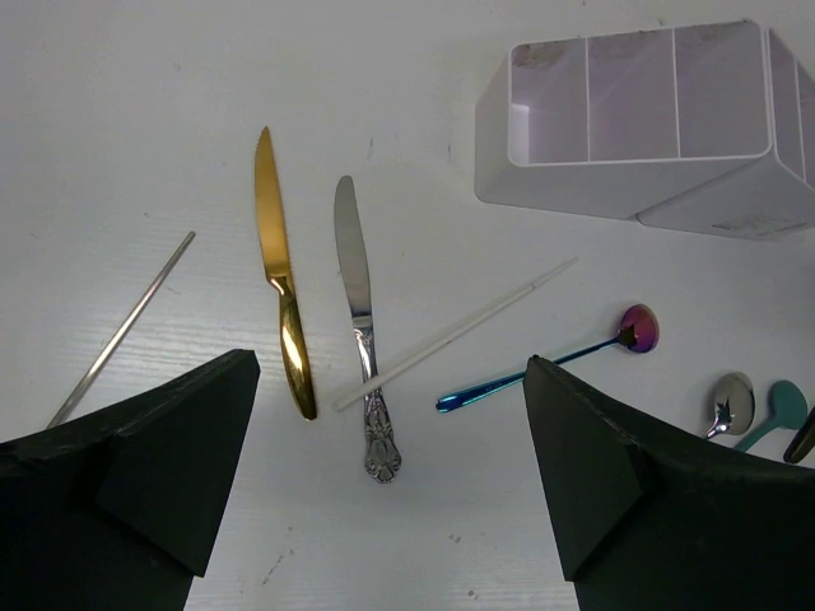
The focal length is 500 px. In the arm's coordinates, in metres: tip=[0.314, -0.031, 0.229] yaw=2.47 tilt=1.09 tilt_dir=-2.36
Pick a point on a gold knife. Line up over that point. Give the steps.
Gold knife: at (275, 248)
Going straight down, the gripper lands at: (331, 389)
Gap right in the picture ≈ -0.043 m
Gap up in the picture ≈ 0.100 m
Picture right, in the arm's axes = (cos(yaw), sin(yaw)) = (cos(2.47), sin(2.47)) = (-0.783, 0.622)
Picture up, in the arm's axes = (-sin(yaw), cos(yaw)) = (-0.622, -0.783)
Move = gap right × picture right + gap up × picture up = -0.043 × (-0.783, 0.622) + 0.100 × (-0.622, -0.783) = (-0.029, -0.105) m
New position = tip + move = (0.314, -0.031) + (-0.029, -0.105) = (0.285, -0.136) m
Distance to move = √((-0.029)² + (-0.105)²) = 0.109 m
Lined up before the move (within 0.02 m)? 0.109 ≥ 0.02, so no
